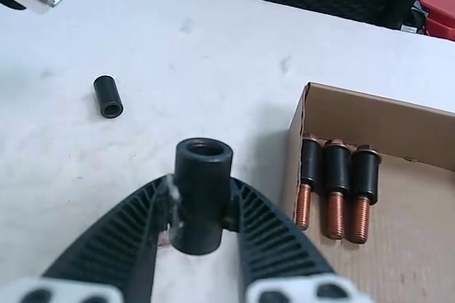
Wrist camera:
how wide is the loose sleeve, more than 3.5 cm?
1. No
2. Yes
1
